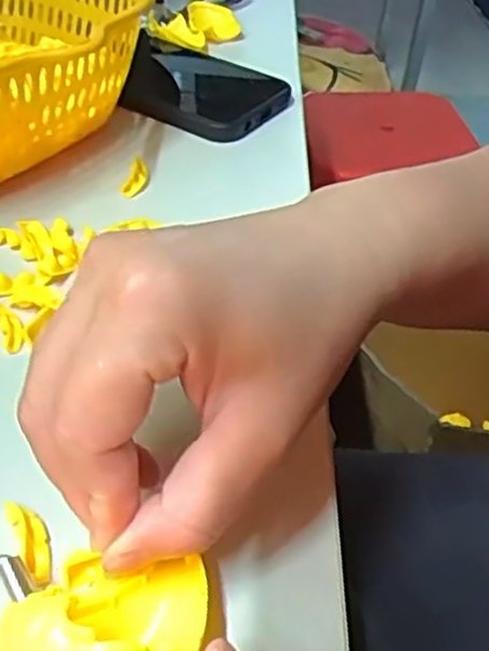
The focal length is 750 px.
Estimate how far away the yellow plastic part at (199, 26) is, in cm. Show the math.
Endpoints: (149, 35), (233, 12)
Real span ≈ 6.5 cm
Apparent span = √((233 - 149)² + (35 - 12)²) = 87 px
Distance from the camera = focal length × real span / apparent span = 750 × 6.5 / 87 = 56.0 cm
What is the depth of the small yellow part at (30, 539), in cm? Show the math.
Endpoints: (13, 501), (42, 587)
Real span ≈ 2.8 cm
Apparent span = √((42 - 13)² + (587 - 501)²) = 91 px
Distance from the camera = focal length × real span / apparent span = 750 × 2.8 / 91 = 23.1 cm
